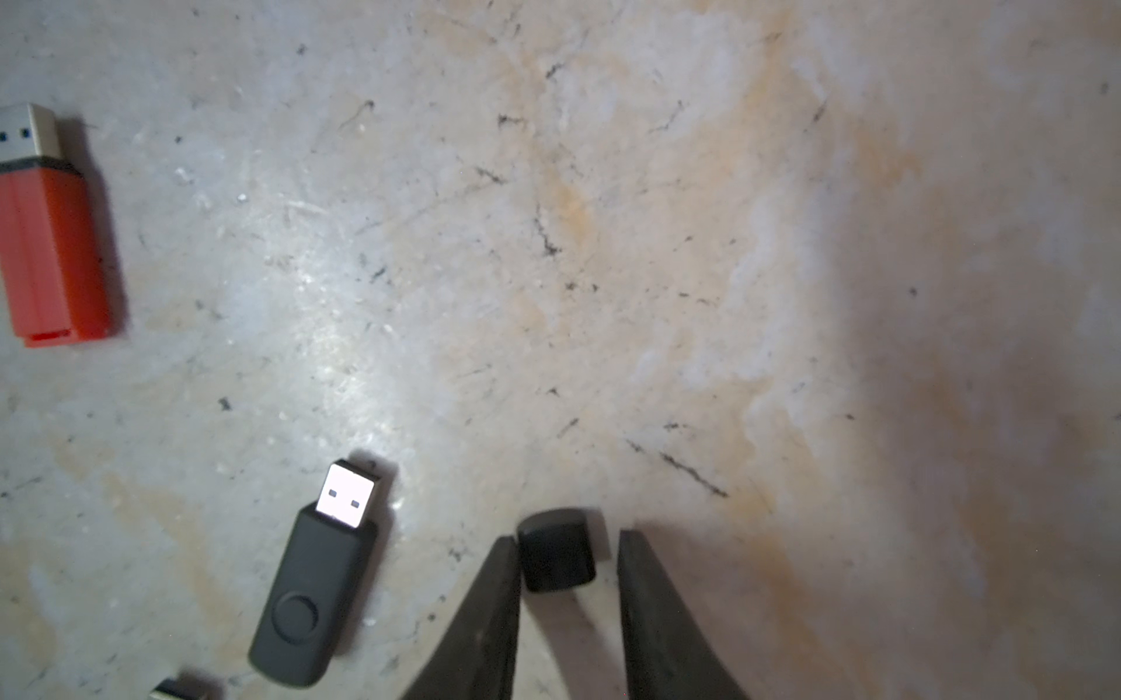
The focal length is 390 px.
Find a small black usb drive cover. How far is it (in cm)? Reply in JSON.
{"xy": [329, 550], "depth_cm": 9.5}
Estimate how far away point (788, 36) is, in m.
0.091
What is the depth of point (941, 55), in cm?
9.0
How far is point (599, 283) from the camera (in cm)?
9.6
